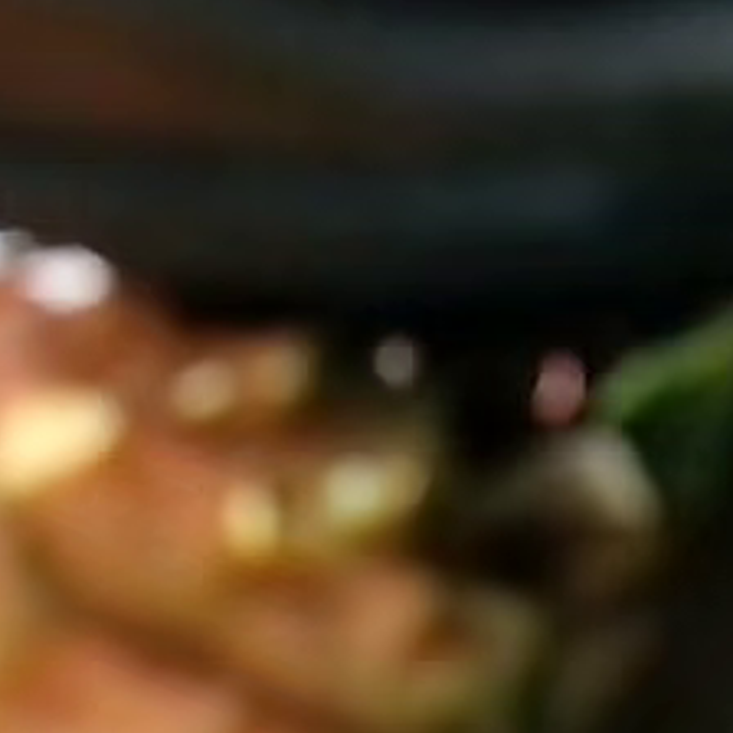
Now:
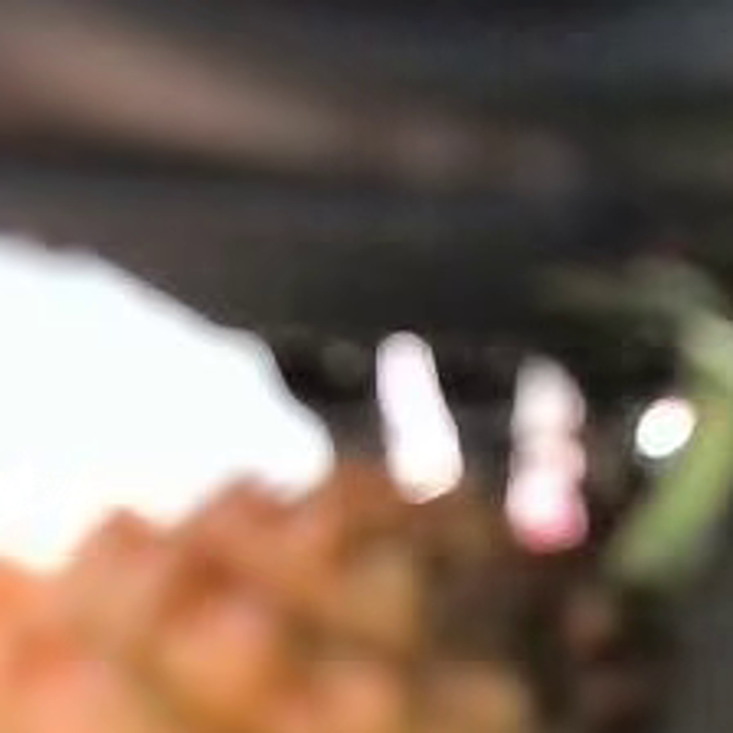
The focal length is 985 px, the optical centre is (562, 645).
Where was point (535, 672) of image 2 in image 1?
moved
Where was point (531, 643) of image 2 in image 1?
moved
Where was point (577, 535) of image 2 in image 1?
moved
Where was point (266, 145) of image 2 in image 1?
on the gripper
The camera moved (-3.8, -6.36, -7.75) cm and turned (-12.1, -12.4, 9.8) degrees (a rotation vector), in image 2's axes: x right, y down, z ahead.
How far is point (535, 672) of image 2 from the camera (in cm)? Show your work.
In image 1: it moved, so can't triangulate
Depth ≈ 9.5 cm
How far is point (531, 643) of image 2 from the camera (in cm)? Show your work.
In image 1: it moved, so can't triangulate
Depth ≈ 9.6 cm
